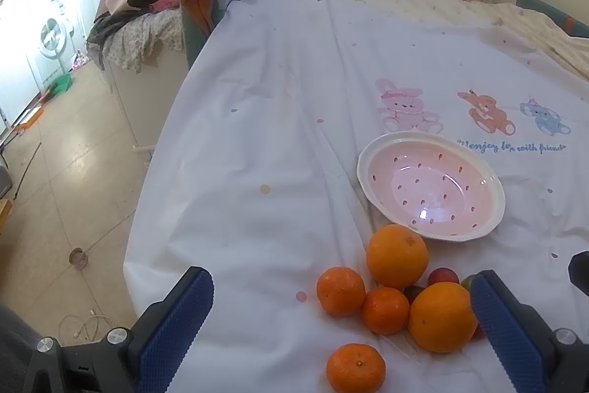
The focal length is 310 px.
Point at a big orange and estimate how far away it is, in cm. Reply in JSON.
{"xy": [397, 255], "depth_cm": 26.3}
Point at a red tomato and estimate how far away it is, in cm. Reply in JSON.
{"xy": [441, 273], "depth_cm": 28.0}
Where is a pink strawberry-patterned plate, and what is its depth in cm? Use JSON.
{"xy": [433, 186], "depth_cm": 39.9}
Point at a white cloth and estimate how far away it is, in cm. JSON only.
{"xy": [252, 193], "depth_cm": 32.0}
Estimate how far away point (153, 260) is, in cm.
27.0
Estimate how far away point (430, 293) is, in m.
0.24
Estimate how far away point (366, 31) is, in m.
0.71
